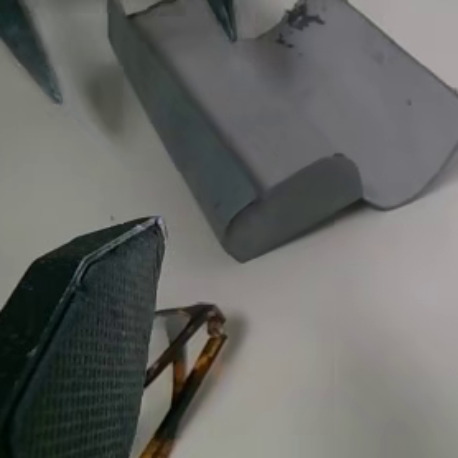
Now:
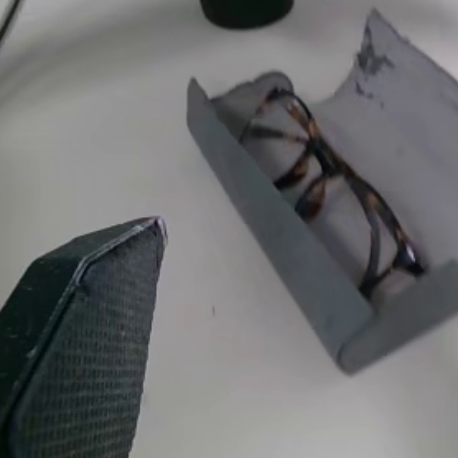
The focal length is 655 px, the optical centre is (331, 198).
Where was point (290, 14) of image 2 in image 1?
out of view
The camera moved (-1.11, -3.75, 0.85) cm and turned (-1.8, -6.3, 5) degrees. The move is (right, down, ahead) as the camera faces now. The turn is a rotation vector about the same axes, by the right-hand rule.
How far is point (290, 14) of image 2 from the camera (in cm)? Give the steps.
In image 1: out of view, so can't triangulate
Estimated depth: about 41.0 cm
